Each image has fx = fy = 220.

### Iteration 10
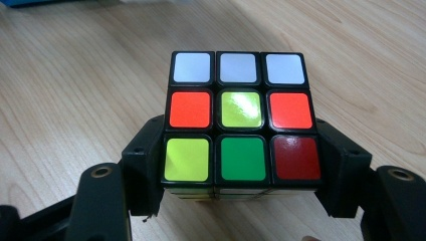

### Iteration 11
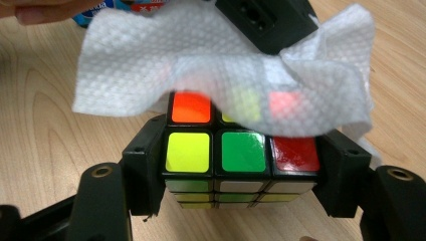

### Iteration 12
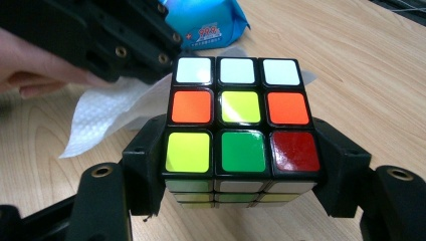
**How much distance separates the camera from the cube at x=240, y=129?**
The distance from the camera to the cube at x=240, y=129 comes out to 7.3 cm.

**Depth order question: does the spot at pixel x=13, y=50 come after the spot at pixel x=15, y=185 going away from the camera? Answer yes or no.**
No

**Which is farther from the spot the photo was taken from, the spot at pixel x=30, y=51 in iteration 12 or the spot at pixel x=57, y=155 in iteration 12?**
From the camera's viewpoint, the farther of the spot at pixel x=30, y=51 in iteration 12 and the spot at pixel x=57, y=155 in iteration 12 is the spot at pixel x=57, y=155 in iteration 12.

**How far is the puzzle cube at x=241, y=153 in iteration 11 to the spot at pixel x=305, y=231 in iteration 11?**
As the crow flies, the puzzle cube at x=241, y=153 in iteration 11 to the spot at pixel x=305, y=231 in iteration 11 is 11.1 cm.

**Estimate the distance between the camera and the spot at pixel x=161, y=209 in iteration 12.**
Relative to the camera, the spot at pixel x=161, y=209 in iteration 12 sits at a depth of 16.3 cm.

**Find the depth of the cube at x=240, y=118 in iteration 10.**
Measured from the camera, the cube at x=240, y=118 in iteration 10 is 7.1 cm away.

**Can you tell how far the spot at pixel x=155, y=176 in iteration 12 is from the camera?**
The camera is separated from the spot at pixel x=155, y=176 in iteration 12 by 7.2 cm.

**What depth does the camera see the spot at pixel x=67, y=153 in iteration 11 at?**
The camera is separated from the spot at pixel x=67, y=153 in iteration 11 by 15.6 cm.

